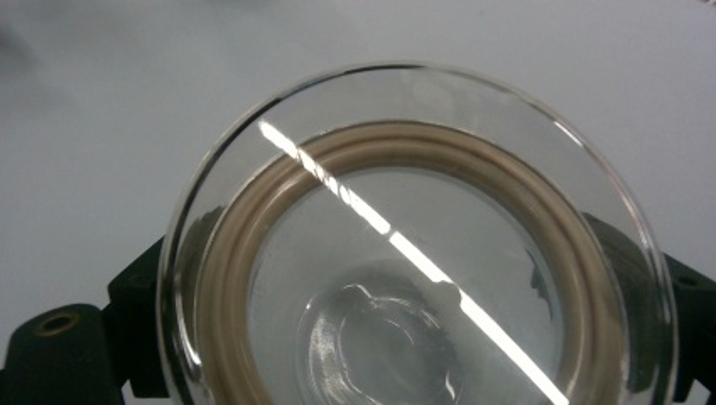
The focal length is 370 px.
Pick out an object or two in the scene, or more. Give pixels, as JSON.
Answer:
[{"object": "clear glass lid", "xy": [414, 253]}]

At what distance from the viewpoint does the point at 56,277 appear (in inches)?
7.07

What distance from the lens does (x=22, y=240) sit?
189 millimetres

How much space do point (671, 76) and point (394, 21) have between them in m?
0.188

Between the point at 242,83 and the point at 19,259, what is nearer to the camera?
the point at 19,259

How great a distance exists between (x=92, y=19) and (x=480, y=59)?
0.284 metres

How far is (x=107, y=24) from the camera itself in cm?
26.8

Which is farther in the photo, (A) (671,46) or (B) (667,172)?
(A) (671,46)

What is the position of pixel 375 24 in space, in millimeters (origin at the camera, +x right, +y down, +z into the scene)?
(13, -129, 266)

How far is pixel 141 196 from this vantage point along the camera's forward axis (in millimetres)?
201

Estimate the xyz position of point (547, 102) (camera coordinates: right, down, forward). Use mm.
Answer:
(120, -63, 230)

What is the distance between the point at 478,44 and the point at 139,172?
0.767 feet

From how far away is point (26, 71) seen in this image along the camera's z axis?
246mm

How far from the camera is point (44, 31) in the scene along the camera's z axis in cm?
26.4

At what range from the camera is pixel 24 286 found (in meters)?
0.178

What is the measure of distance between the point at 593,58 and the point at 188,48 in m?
0.280

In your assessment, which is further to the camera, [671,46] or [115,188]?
[671,46]

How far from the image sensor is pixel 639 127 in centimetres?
22.0
